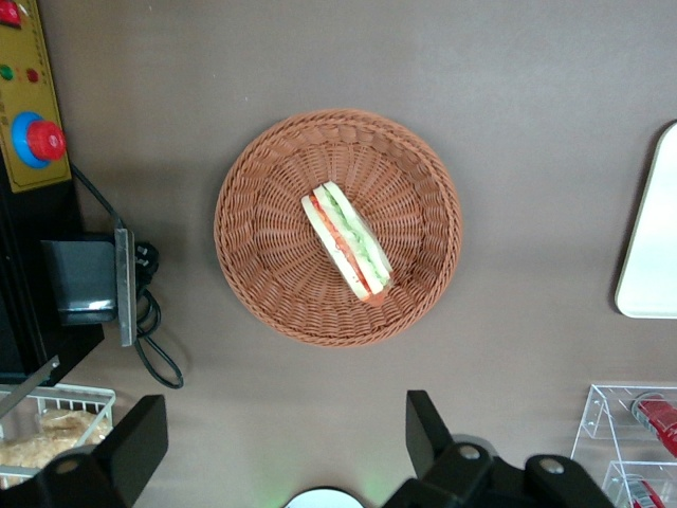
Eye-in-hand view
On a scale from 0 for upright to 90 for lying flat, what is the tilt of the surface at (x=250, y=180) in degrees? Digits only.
29
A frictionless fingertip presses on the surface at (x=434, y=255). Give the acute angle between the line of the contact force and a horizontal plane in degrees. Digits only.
28
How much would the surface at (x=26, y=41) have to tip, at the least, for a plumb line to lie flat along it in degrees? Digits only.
2
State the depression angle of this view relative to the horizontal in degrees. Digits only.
71
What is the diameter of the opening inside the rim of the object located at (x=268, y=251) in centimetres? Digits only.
27.5
